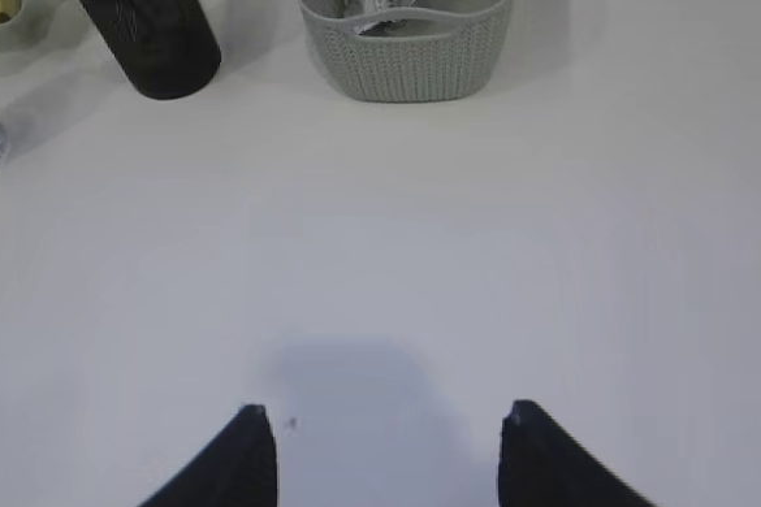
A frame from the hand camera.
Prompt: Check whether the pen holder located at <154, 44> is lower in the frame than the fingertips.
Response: no

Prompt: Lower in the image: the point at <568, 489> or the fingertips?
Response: the point at <568, 489>

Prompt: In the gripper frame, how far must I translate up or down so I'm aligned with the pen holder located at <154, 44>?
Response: 0.040 meters up

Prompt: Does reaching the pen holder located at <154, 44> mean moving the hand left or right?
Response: left

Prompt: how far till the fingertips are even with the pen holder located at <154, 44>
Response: about 0.417 meters

